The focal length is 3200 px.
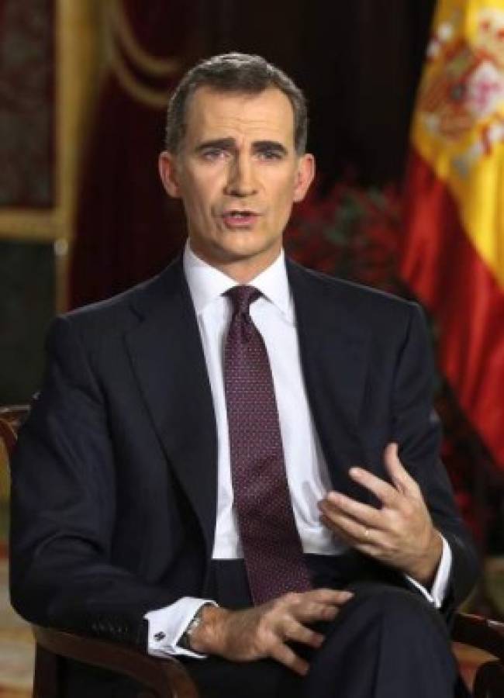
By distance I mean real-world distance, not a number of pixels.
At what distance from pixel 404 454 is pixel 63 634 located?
2.48ft

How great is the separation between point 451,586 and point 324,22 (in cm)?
797

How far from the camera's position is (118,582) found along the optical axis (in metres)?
5.05

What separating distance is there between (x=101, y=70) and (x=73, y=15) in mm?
337

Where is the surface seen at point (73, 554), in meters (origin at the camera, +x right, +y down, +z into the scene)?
(-0.29, 0.33, 5.11)

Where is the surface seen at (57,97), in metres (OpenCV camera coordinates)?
(-0.92, -1.19, 15.13)

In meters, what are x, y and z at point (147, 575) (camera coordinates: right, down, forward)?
(-0.17, 0.38, 5.34)

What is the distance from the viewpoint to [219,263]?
18.5 ft

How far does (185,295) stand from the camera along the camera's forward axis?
5656 mm

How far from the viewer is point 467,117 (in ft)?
31.9

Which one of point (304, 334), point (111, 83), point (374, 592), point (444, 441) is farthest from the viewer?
point (111, 83)

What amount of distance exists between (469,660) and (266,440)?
13.7ft

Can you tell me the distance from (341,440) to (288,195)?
445 millimetres

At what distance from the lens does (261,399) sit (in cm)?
549

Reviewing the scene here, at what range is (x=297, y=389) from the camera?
563 centimetres

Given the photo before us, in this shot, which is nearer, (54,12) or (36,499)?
(36,499)

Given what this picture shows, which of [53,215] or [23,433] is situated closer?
[23,433]

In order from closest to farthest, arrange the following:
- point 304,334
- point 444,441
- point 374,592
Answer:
point 374,592 → point 304,334 → point 444,441

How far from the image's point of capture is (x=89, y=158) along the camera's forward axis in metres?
14.6

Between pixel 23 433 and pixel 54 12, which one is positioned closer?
pixel 23 433

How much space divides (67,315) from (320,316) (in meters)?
0.48

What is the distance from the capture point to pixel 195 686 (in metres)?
4.61

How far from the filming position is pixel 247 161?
5449 millimetres
